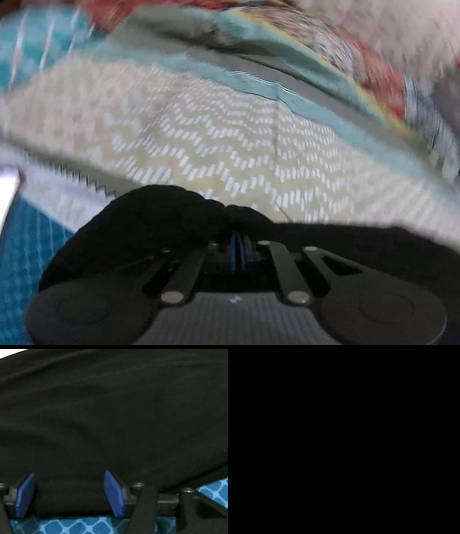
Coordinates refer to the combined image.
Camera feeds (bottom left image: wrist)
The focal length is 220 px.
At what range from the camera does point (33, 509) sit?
0.14 m

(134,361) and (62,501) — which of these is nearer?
(62,501)

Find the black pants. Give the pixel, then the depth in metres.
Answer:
(88, 409), 0.193 metres

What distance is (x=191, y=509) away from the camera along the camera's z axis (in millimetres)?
79

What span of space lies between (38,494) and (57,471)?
0.03 metres

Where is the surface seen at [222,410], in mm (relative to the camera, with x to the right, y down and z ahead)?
(93, -24, 176)

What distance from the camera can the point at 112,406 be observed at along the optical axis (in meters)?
0.19

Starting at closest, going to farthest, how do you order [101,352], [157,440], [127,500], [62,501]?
[127,500] < [62,501] < [157,440] < [101,352]

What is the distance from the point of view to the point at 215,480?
0.14 m

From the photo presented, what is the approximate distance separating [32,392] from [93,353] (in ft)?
0.26

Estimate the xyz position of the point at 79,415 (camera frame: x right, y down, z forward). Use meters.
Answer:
(-0.029, -0.022, 0.190)

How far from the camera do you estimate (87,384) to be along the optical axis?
210 millimetres

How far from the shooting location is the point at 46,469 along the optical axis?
6.46 inches

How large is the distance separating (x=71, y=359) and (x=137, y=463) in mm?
140

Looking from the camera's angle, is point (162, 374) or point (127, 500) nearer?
point (127, 500)

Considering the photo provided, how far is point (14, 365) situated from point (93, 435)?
0.472 ft

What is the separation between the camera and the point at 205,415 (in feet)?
0.58

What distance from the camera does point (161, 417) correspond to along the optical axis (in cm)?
18.1
